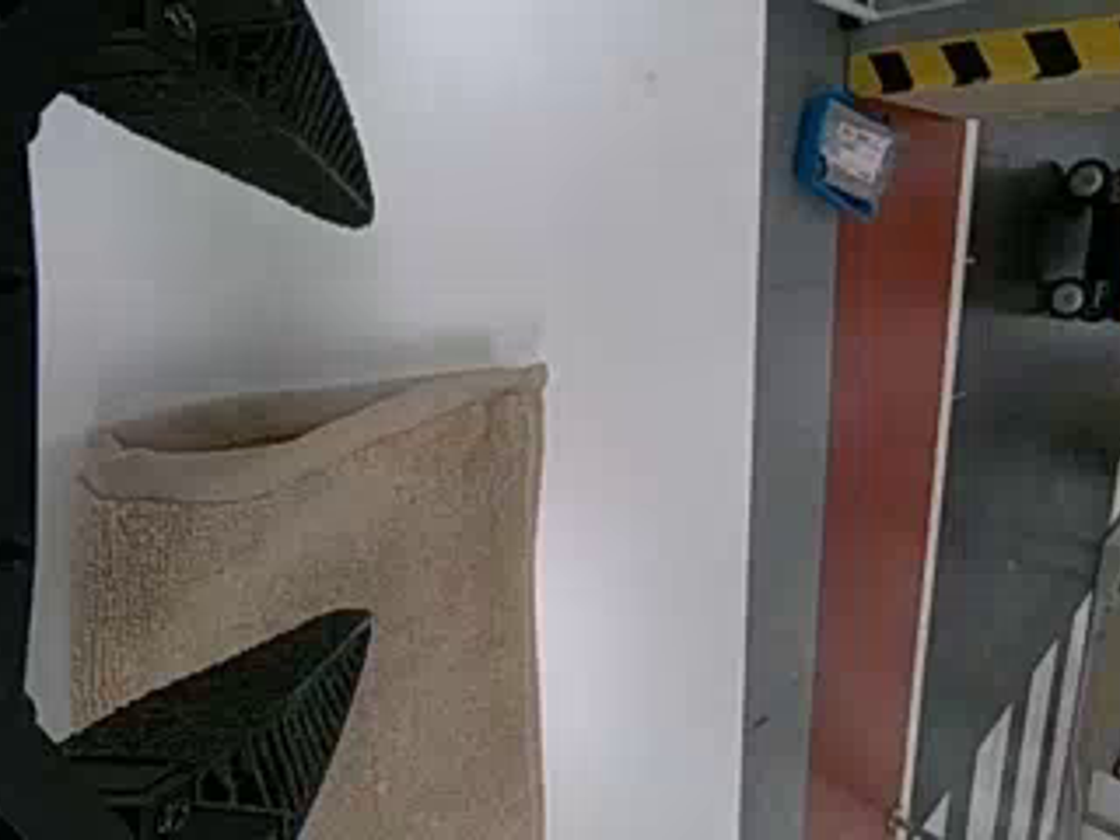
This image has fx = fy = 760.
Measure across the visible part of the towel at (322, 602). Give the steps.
Actual size: about 16.1 cm
Opposite edges: (71, 602), (533, 602)
Apparent size = 533 - 71 = 462 px
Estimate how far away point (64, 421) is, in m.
0.218
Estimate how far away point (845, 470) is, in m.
2.335
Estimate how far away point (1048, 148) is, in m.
3.325
